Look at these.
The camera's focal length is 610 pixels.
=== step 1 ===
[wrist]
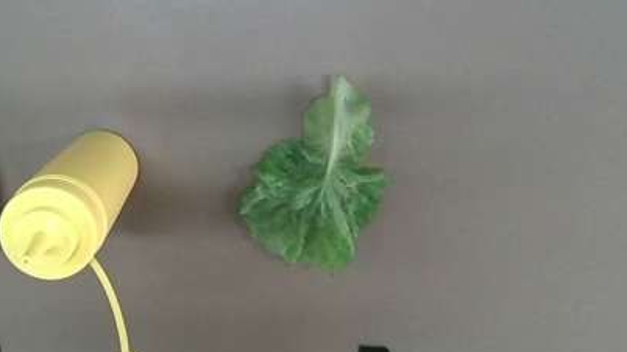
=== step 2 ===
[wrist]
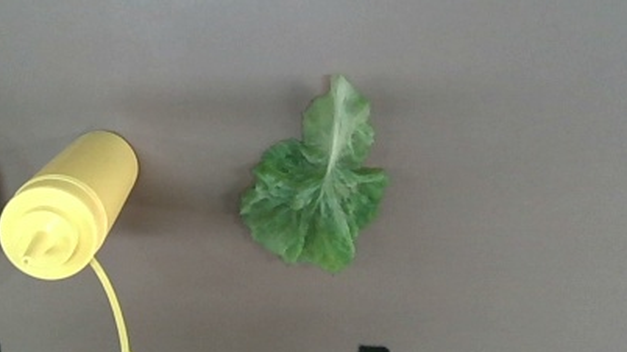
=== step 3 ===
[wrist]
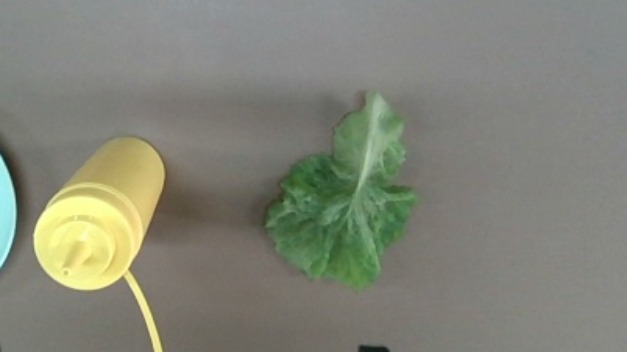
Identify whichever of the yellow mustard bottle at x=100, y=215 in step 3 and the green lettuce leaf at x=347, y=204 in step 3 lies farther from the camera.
green lettuce leaf
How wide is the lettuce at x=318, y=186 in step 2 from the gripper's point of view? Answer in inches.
5.5
